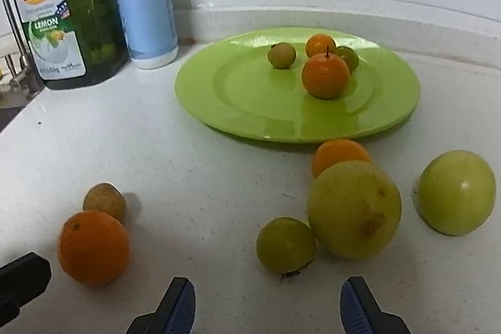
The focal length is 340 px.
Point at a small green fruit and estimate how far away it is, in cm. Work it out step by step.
Position in the image: (285, 245)
Opposite edges: (258, 259), (312, 232)
Apparent size = sqrt((312 - 258)^2 + (259 - 232)^2) = 60 px
True size: about 3.0 cm
Depth = focal length * true size / apparent size = 340 * 3.0 / 60 = 17.0 cm
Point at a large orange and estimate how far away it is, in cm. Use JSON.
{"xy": [93, 248], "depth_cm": 15.5}
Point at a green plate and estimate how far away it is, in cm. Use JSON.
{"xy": [239, 109], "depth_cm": 27.5}
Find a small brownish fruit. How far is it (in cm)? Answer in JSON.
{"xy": [103, 201], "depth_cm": 18.9}
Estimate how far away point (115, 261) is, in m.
0.164
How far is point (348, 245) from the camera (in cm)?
15.7
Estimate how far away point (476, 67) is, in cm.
35.8
